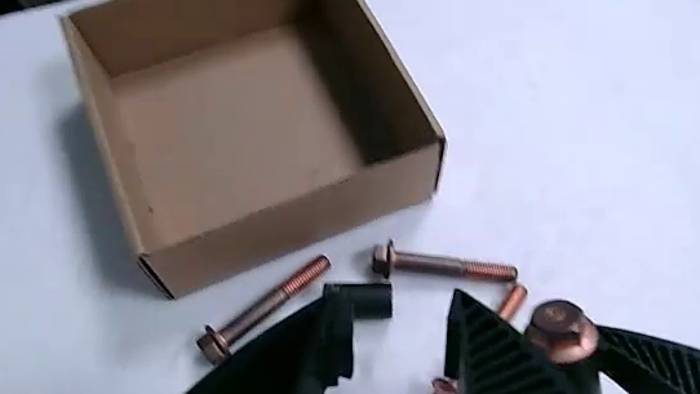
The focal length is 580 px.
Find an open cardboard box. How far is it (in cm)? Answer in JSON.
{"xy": [291, 228], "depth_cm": 30.5}
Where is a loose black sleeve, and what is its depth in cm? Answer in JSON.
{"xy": [362, 300], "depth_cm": 29.3}
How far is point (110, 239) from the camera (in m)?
0.321
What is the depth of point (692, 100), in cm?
37.9
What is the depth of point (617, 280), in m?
0.311
